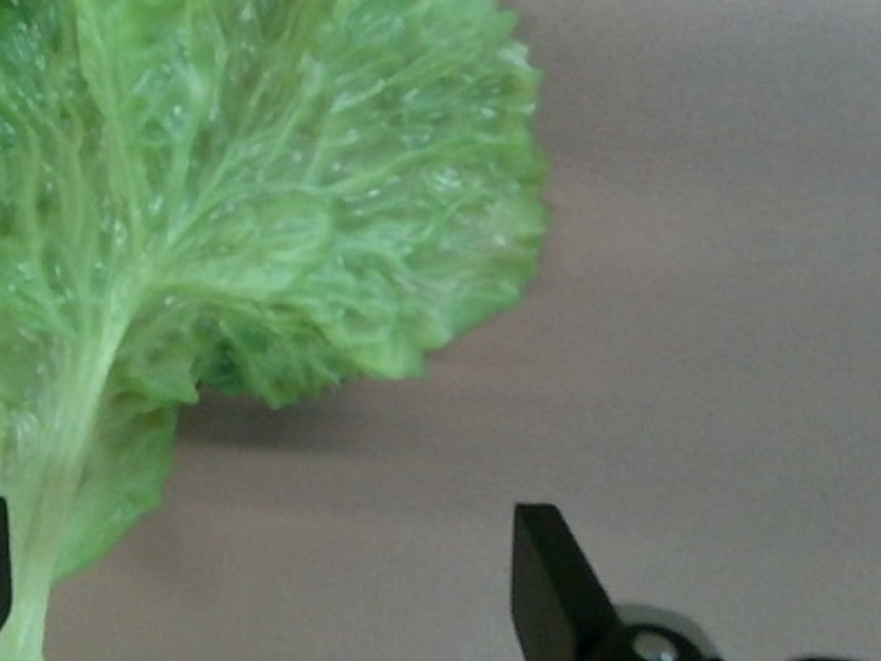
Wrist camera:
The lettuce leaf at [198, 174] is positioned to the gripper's left.
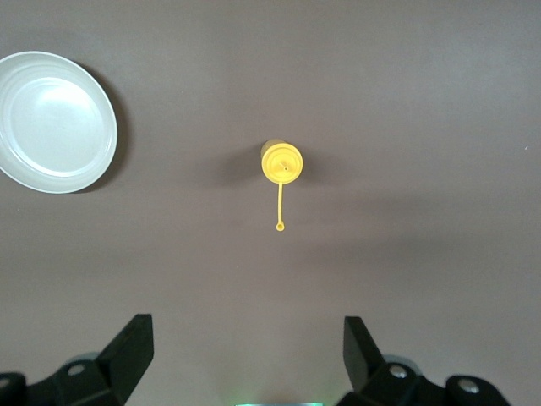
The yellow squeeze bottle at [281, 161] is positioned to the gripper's right.
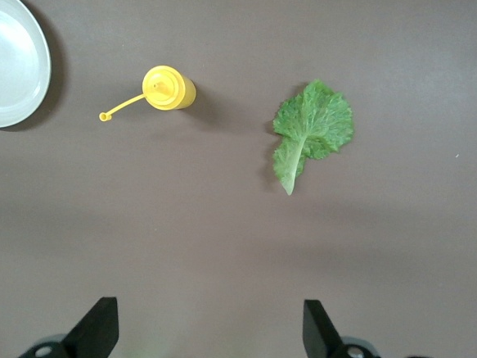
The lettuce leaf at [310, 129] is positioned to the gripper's right.
